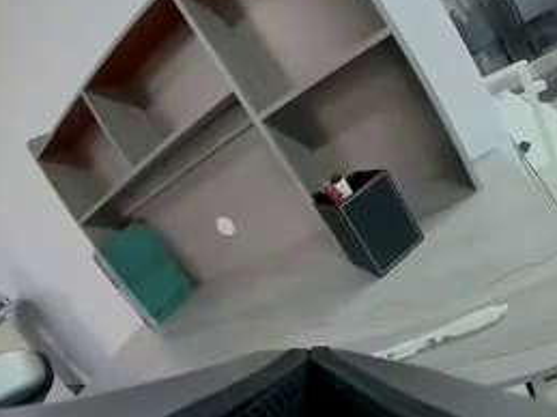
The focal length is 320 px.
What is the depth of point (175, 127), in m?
0.71
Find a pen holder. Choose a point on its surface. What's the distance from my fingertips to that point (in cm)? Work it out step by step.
Where the fingertips would meet: pixel (289, 344), depth ≈ 10.7 cm
Pen holder: pixel (370, 224), depth ≈ 40.4 cm
Ahead = object depth − fingertip depth = 40.4 − 10.7 = 29.7 cm
Right of the fingertips ≈ 8.4 cm
Down from the fingertips ≈ -1.2 cm
Distance = √(ahead² + right² + down²) = √(29.7² + 8.4² + (-1.2)²) = 30.9 cm
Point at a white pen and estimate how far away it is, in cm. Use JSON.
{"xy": [450, 332], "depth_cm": 26.9}
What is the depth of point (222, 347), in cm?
48.9
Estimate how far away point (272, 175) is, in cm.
69.1
